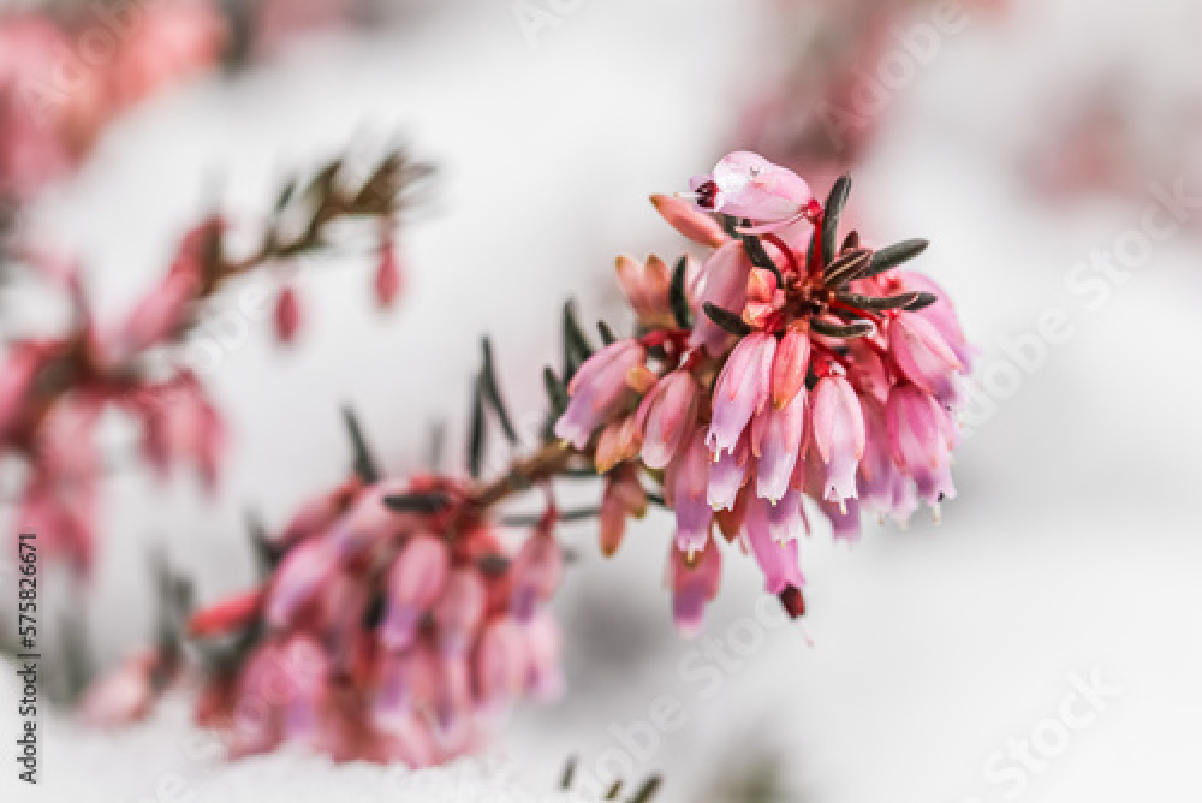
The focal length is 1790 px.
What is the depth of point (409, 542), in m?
0.112
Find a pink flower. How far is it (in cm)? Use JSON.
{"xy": [837, 436], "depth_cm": 8.9}
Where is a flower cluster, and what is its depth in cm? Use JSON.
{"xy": [772, 378], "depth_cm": 8.8}
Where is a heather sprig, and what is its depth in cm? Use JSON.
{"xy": [655, 429], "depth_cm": 9.3}
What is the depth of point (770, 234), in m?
0.093
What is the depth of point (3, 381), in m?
0.125
